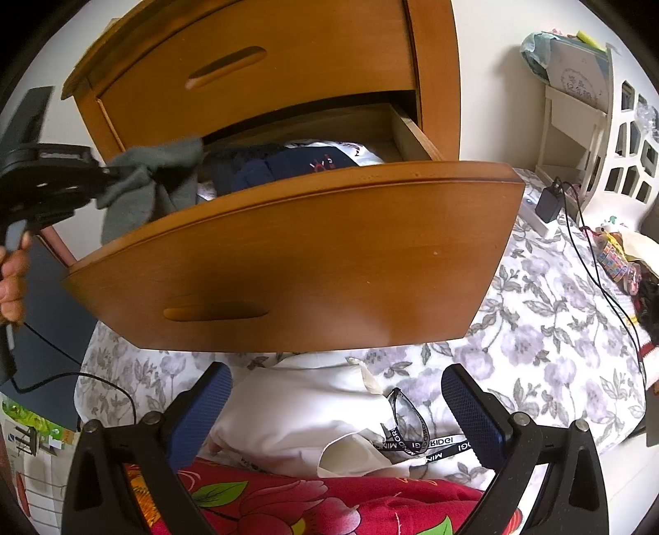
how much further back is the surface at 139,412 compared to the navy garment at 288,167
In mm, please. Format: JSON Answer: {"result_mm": 88}
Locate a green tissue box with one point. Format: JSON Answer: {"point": null}
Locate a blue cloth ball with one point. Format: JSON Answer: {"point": null}
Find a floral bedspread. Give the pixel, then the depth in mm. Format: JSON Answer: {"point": [536, 329], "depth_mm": 281}
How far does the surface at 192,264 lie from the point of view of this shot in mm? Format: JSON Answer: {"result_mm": 124}
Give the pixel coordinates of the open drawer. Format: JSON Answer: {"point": [288, 254]}
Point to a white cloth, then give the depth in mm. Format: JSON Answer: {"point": [297, 412], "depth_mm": 203}
